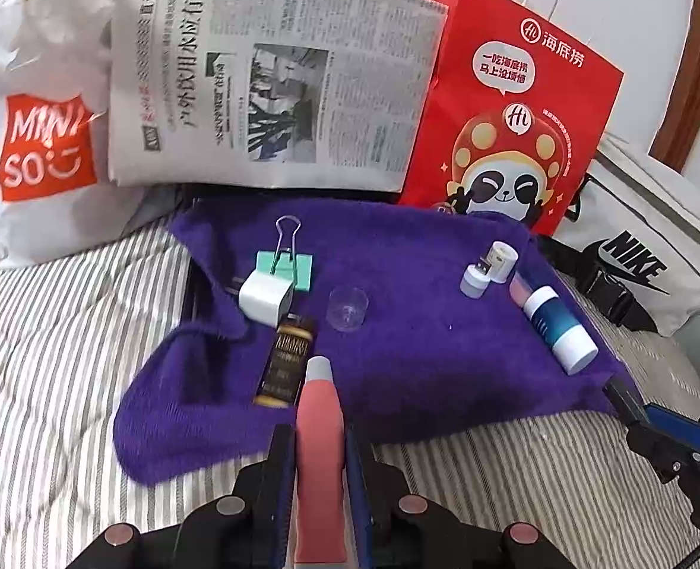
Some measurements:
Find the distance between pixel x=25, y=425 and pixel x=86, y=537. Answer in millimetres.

around 86 millimetres

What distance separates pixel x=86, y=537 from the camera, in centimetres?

around 11.2 centimetres

